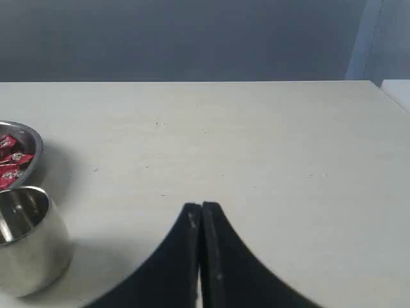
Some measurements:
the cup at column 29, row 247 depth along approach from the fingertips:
10.3 cm
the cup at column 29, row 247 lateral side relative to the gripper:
Left
